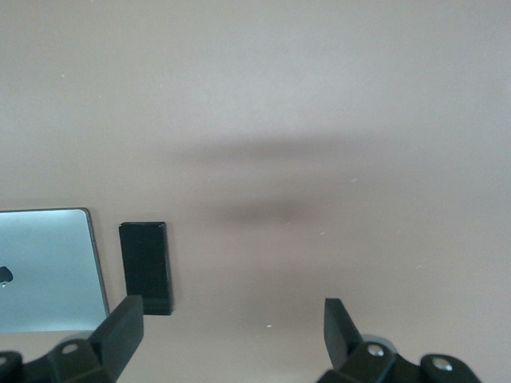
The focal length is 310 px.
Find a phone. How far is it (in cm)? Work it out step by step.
Location: (144, 246)
Opposite edges: (125, 270), (169, 266)
Size in pixels = √((169 - 125)² + (270 - 266)²) = 44 px
Real size ≈ 7.3 cm
Distance from the camera = focal length × real size / size in pixels = 310 × 7.3 / 44 = 51.4 cm
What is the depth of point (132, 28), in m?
0.414
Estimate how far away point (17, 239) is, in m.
0.487
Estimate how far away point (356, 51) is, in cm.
41.2
